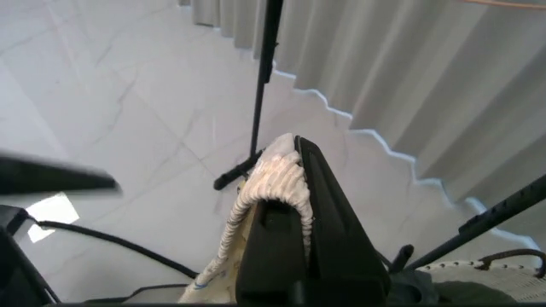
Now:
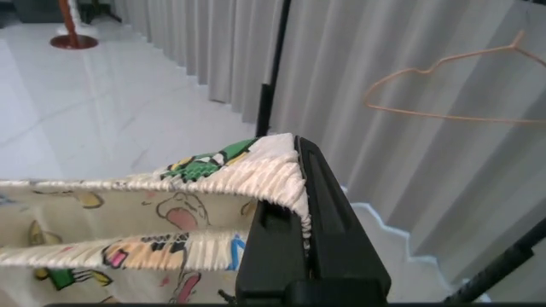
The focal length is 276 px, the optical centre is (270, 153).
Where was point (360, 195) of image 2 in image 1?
[366, 122]
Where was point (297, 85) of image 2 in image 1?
[297, 0]
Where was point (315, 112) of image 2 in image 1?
[318, 32]
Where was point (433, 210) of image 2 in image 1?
[444, 133]
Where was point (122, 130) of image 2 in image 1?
[100, 62]
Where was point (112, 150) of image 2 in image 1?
[93, 85]
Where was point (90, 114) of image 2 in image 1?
[59, 45]
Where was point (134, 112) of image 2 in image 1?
[110, 41]
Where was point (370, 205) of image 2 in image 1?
[376, 132]
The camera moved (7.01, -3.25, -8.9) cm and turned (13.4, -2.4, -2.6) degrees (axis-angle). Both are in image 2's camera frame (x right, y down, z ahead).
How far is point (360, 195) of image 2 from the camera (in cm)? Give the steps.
Same point in image 1: (366, 122)
Lens distortion: small
With the camera's turn undone = (366, 122) rotated by (-13.4, 2.4, 2.6) degrees = (379, 192)
Parallax in x = 379 − 360 = 19 px
Pixels from centre = 379 − 270 = 109 px
Depth = (focal length × move right − pixels from centre × move ahead) ÷ parallax = (276 × 7.01 − 109 × (-8.9)) ÷ 19 = (1934.76 − (-970.1)) ÷ 19 = 2904.86 ÷ 19 = 152.9 cm
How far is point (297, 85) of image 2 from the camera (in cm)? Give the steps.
Same point in image 1: (297, 0)
Lens distortion: small
With the camera's turn undone = (297, 0) rotated by (-13.4, 2.4, 2.6) degrees = (311, 77)
Parallax in x = 311 − 297 = 14 px
Pixels from centre = 311 − 270 = 41 px
Depth = (focal length × move right − pixels from centre × move ahead) ÷ parallax = (276 × 7.01 − 41 × (-8.9)) ÷ 14 = (1934.76 − (-364.9)) ÷ 14 = 2299.66 ÷ 14 = 164.3 cm
